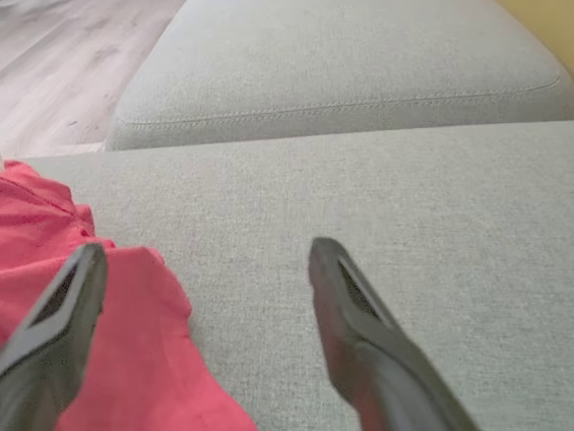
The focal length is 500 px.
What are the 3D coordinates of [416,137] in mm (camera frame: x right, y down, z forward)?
(100, -61, 419)

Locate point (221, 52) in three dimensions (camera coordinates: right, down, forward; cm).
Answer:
(-8.8, -22.0, 67.4)

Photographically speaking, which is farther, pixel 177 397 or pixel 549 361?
pixel 549 361

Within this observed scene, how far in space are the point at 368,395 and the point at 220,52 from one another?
2.146ft

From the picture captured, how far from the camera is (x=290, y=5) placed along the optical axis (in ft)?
2.633

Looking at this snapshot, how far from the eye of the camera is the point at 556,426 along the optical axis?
0.209 m

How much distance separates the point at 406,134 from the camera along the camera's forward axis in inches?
16.70

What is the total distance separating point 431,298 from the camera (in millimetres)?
261

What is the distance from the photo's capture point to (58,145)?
1.326 metres

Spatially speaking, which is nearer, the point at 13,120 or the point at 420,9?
the point at 420,9

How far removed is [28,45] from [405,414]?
2631 millimetres

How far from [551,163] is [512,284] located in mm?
135

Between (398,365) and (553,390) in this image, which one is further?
(553,390)

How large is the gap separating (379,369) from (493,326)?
188 millimetres

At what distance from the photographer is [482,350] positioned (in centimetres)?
23.7

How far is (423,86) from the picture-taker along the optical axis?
1.893ft

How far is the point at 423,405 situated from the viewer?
7.3 centimetres

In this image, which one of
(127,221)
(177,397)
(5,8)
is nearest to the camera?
(177,397)

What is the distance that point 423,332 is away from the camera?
244 mm

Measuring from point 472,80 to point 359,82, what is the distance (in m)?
0.118

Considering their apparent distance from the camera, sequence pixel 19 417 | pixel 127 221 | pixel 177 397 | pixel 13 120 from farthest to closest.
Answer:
1. pixel 13 120
2. pixel 127 221
3. pixel 177 397
4. pixel 19 417

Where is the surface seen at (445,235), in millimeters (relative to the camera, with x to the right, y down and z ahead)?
(87, 11, 300)

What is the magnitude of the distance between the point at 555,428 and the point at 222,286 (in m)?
0.157
